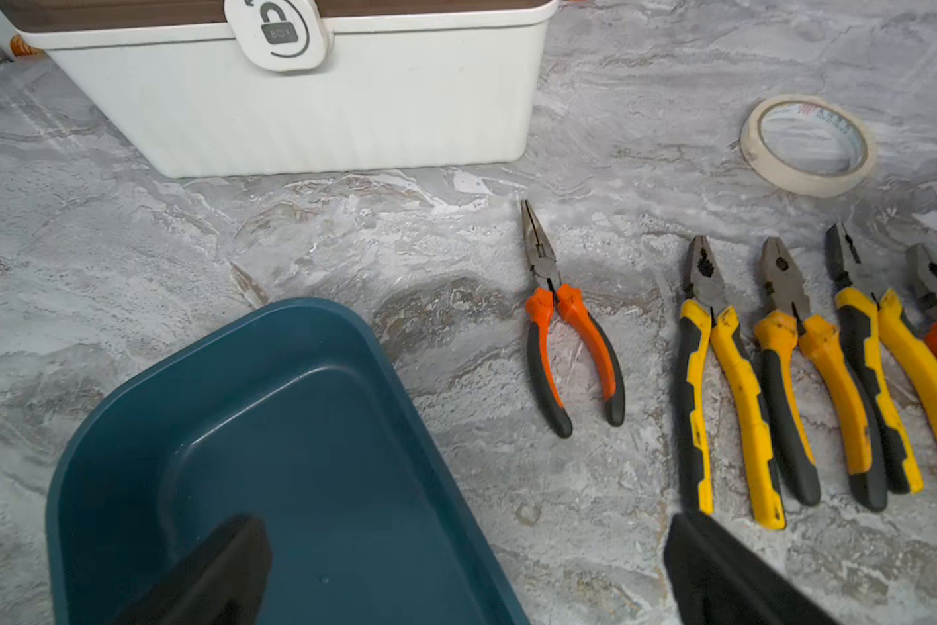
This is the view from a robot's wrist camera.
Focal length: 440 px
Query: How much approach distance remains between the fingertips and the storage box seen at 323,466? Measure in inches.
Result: About 5.2 inches.
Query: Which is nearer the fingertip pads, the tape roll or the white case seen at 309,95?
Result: The white case.
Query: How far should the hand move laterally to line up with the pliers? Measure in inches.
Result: Right 8.4 inches.
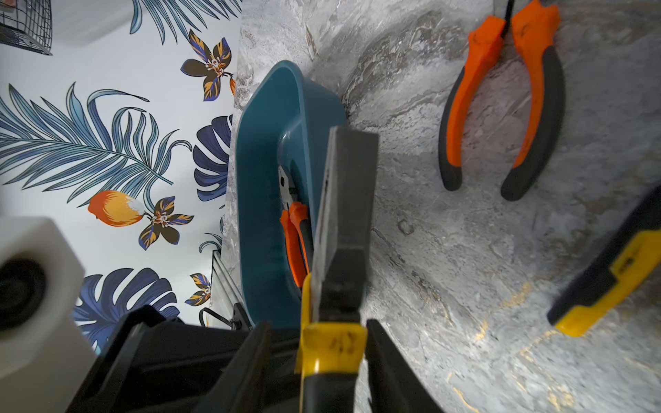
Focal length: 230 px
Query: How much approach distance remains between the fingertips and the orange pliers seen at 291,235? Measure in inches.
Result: About 7.3 inches.
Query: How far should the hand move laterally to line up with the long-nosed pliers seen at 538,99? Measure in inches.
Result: Right 4.1 inches.
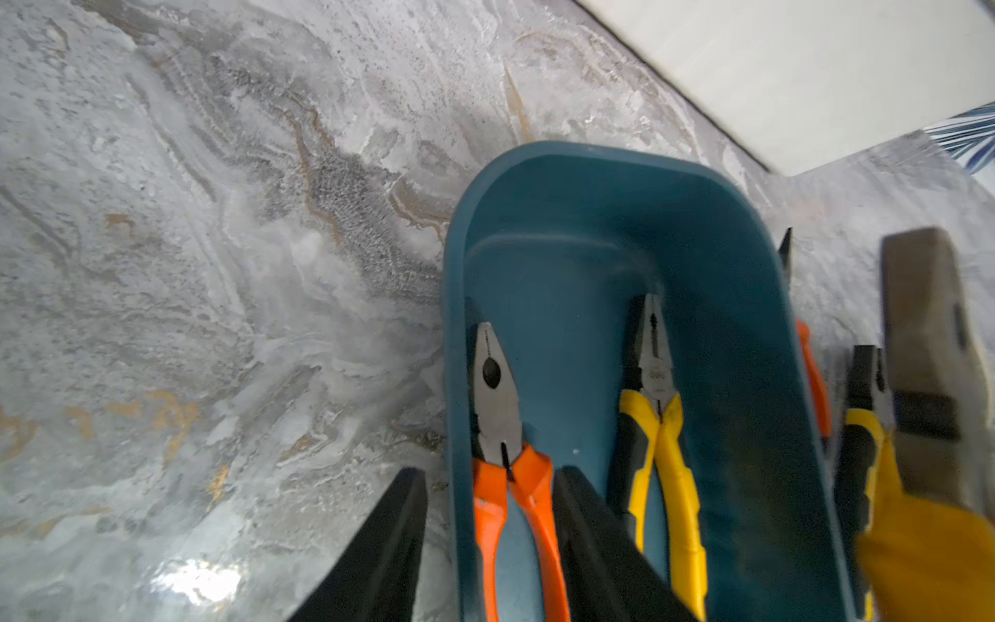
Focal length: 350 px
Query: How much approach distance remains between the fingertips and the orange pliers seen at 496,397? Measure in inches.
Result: About 2.2 inches.
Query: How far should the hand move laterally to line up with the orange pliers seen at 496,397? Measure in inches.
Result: Right 0.1 inches.
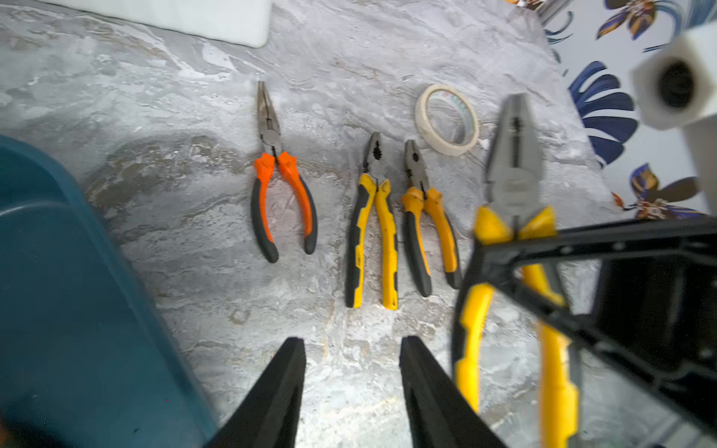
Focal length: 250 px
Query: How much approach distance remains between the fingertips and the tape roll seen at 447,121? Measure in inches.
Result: About 12.1 inches.
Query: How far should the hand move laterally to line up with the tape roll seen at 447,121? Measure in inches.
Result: Right 5.3 inches.
